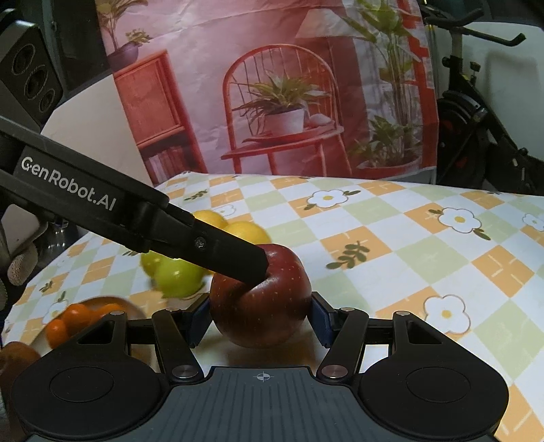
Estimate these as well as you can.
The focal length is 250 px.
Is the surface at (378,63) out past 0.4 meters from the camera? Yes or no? Yes
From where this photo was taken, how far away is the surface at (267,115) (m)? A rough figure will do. 0.80 meters
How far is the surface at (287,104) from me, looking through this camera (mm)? 785 millimeters
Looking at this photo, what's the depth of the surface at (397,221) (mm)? 254 millimeters
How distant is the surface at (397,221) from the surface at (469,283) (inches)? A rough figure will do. 5 inches
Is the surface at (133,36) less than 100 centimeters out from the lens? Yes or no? Yes
